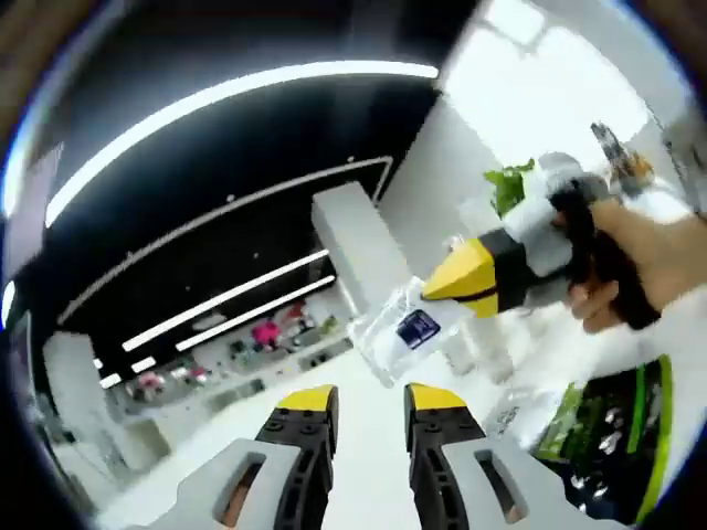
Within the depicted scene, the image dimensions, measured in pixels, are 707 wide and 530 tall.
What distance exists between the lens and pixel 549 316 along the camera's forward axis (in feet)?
0.81

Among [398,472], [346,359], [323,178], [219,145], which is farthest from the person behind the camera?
[323,178]

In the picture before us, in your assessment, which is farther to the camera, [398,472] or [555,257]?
[398,472]

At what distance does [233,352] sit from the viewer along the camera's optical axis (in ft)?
13.76

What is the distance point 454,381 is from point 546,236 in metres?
0.23

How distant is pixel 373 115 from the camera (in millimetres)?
2180

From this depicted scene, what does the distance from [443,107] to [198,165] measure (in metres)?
2.66

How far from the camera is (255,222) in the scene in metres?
2.92

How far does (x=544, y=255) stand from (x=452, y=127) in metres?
2.73

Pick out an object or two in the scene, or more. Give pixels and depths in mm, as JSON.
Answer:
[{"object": "blue label", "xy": [404, 329], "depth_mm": 132}]

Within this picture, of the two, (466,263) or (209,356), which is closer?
(466,263)

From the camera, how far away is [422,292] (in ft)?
0.45

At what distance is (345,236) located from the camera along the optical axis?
9.656ft

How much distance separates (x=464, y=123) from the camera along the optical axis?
1936mm

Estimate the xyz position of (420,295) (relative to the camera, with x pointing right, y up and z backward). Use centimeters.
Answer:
(3.4, -1.1, -13.8)

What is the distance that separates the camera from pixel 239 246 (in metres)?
3.16

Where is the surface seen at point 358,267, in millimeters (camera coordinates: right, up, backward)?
(-75, 114, -2892)

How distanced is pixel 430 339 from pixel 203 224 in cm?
311.1
